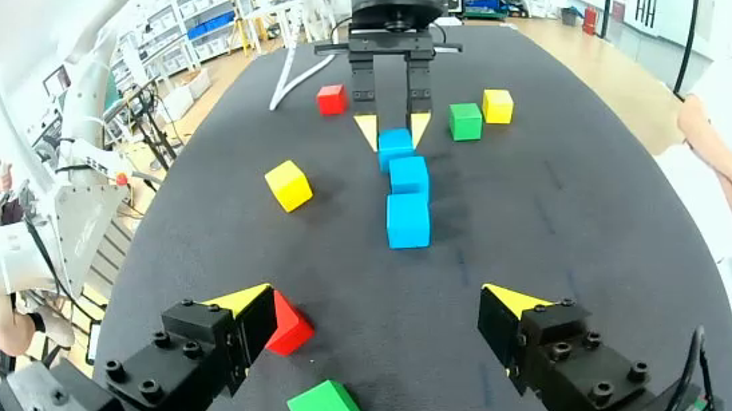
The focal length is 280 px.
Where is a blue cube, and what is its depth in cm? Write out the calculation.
Pixel: (407, 209)
Edge pixels: (408, 193), (408, 247)
Size in pixels = 247 - 193 = 54 px
True size ~ 4.0 cm
Distance = focal length * true size / size in pixels = 280 * 4.0 / 54 = 20.7 cm
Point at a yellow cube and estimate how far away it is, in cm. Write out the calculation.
Pixel: (288, 182)
Edge pixels: (277, 167), (302, 204)
Size in pixels = sqrt((302 - 277)**2 + (204 - 167)**2) = 45 px
True size ~ 4.1 cm
Distance = focal length * true size / size in pixels = 280 * 4.1 / 45 = 25.5 cm
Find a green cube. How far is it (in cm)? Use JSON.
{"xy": [466, 119], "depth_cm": 28.0}
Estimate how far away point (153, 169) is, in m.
1.744
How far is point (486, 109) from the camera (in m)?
0.312
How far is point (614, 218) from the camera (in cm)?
20.1
